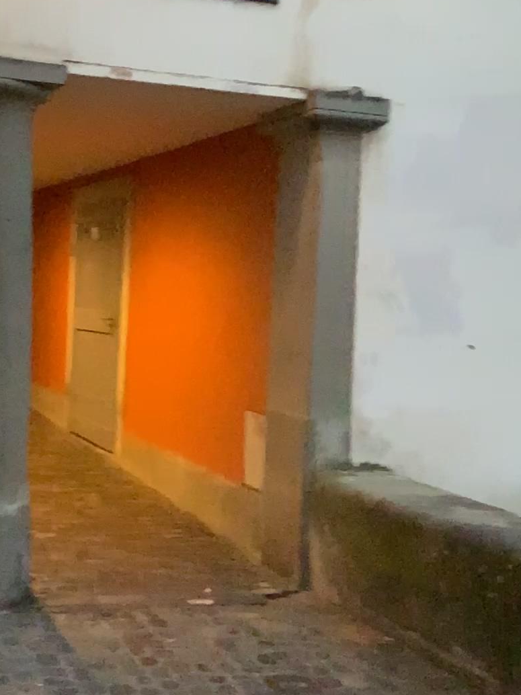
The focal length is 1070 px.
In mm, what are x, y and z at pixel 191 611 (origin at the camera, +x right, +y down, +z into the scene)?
(-288, 1098, 4453)

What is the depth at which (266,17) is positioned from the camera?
4.69 metres

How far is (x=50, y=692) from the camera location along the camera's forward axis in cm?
352

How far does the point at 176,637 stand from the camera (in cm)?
416

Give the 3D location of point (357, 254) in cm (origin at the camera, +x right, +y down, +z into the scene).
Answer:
(45, -43, 495)

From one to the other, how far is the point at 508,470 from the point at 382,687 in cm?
116

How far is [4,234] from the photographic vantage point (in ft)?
14.1

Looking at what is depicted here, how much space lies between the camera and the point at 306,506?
189 inches

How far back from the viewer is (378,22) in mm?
4894

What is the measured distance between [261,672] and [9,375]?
1.54 meters

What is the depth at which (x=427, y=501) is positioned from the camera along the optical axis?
14.3ft

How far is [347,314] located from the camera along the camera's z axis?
4985mm

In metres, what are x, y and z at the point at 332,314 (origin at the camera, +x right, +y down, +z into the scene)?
(0.33, -0.15, 4.98)

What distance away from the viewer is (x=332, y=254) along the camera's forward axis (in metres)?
4.95
